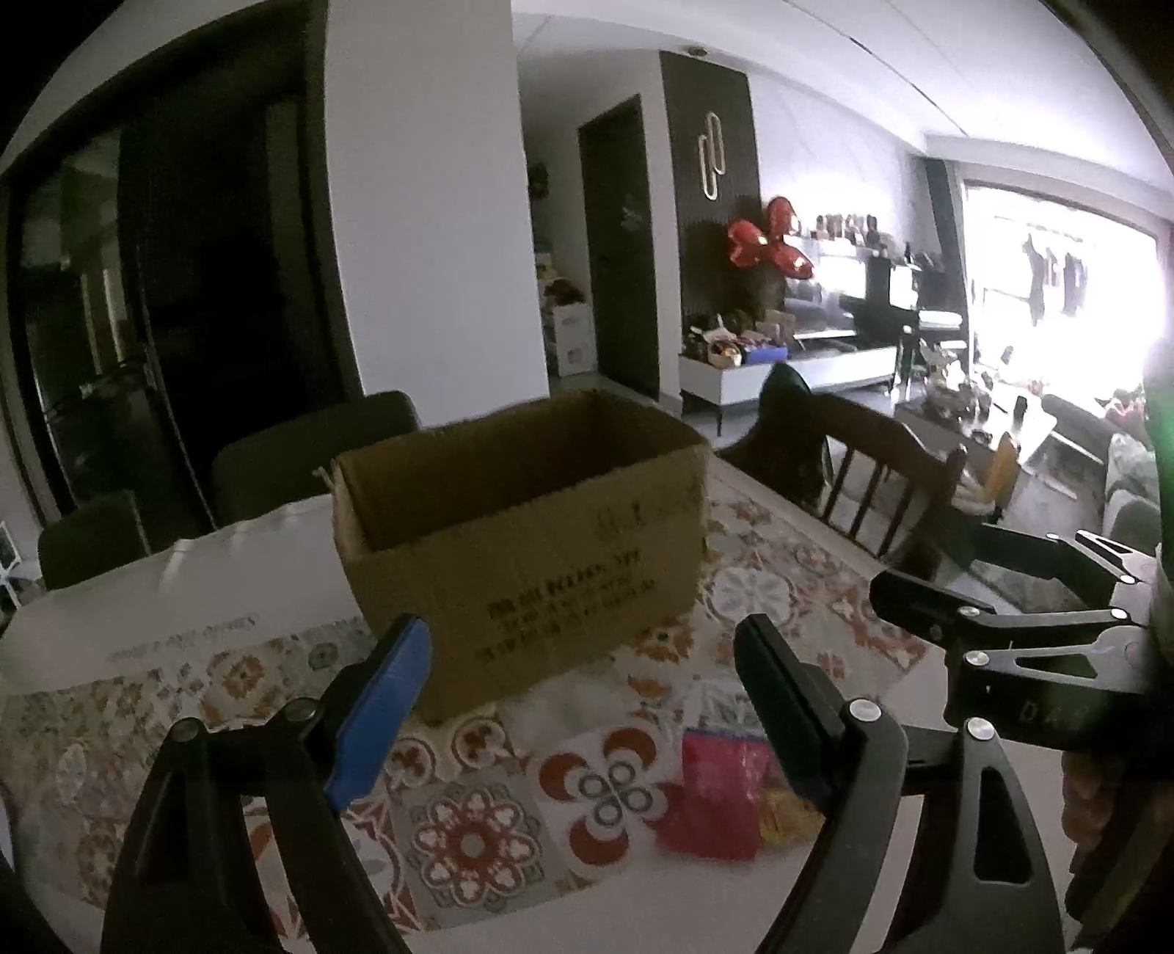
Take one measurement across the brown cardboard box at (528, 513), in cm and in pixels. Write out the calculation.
Real size ≈ 20.0 cm
Edge pixels: (494, 414), (579, 662)
Apparent size = √((579 − 494)² + (662 − 414)²) = 262 px
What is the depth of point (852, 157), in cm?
225.2
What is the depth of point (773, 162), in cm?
209.5
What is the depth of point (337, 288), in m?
1.041
